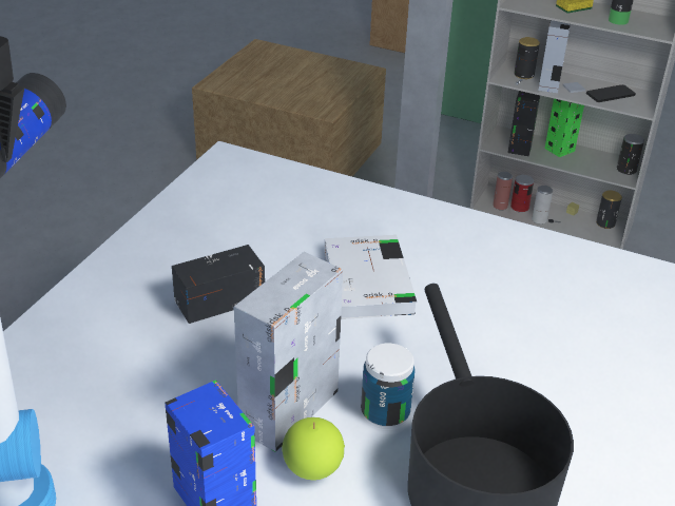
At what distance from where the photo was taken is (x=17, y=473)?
1.149 m

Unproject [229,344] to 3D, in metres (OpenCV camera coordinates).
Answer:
(-0.167, 0.141, 1.499)

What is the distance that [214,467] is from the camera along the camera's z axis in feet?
3.768

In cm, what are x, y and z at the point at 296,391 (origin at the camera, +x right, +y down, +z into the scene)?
(-5.5, 18.7, 131.1)

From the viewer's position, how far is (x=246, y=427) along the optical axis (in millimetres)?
1149

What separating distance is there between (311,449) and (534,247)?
668mm

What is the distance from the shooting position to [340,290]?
1305 mm

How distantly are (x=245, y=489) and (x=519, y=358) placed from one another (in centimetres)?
50.3

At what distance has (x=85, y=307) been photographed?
155.9 centimetres

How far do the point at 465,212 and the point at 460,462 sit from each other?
612 mm

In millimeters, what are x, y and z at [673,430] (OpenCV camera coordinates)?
(475, 251, 1383)

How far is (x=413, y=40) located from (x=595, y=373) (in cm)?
141.1

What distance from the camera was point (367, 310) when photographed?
5.094 feet

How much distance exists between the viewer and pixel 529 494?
1.142 metres

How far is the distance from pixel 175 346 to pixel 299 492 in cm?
34.1

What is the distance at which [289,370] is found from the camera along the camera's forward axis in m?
1.269

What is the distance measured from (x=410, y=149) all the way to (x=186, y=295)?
1462mm

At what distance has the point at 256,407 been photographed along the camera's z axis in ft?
4.265
